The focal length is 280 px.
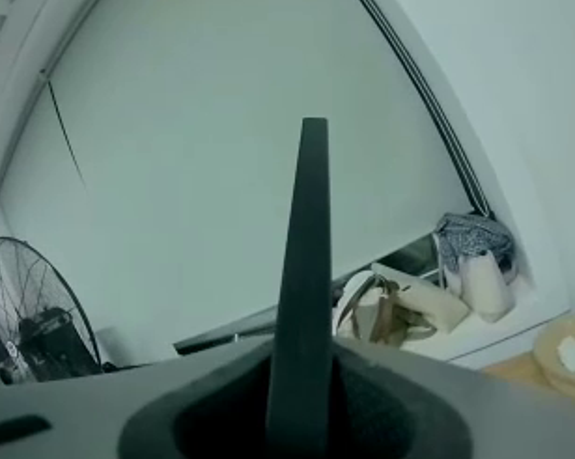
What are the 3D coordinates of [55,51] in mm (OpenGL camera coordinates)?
(-1476, 1064, -1274)

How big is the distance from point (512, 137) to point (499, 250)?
339 mm

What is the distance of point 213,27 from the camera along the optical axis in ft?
3.167

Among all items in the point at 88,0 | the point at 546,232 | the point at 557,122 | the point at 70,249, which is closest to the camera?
the point at 557,122

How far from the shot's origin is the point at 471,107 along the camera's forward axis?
23.62 inches

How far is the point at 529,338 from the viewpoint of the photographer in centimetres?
71.9

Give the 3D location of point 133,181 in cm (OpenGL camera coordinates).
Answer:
(-78.1, 22.8, -132.1)

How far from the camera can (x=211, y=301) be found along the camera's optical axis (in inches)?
54.73

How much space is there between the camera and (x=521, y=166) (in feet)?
1.962

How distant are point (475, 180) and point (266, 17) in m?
0.982

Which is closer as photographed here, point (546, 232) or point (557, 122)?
point (557, 122)

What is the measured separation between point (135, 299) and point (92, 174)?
77.3cm

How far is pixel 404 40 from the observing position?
744mm

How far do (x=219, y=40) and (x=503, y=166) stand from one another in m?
1.104

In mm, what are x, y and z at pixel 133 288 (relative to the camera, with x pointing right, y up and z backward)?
(-908, -360, -1566)

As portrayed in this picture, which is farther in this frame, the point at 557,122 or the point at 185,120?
the point at 185,120

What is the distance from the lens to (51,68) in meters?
1.333

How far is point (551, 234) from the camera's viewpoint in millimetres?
616

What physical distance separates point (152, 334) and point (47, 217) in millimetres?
1157

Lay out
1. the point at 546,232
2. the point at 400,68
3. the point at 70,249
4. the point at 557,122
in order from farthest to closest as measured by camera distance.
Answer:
the point at 70,249 → the point at 400,68 → the point at 546,232 → the point at 557,122

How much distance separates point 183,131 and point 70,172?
978 millimetres

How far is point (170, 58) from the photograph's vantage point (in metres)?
1.062

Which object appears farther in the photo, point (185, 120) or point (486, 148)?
point (185, 120)
